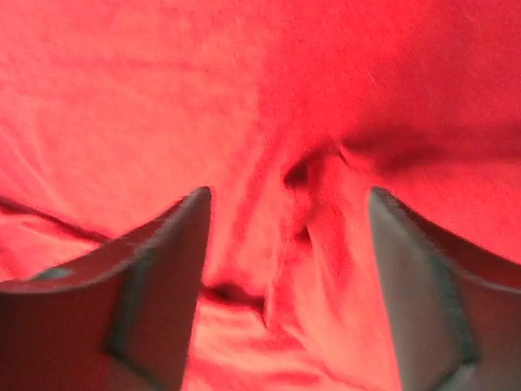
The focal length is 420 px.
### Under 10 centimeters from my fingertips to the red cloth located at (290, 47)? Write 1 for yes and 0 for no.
1

